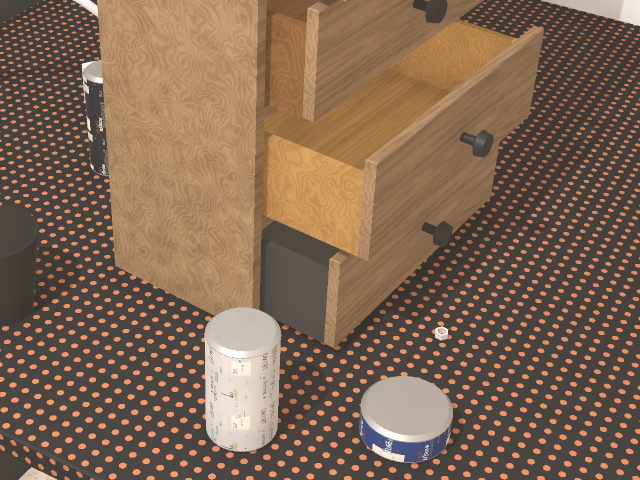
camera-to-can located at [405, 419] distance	1.076 m
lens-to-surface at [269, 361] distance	1.025 m
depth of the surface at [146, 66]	1.111 m
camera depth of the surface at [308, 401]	1.139 m
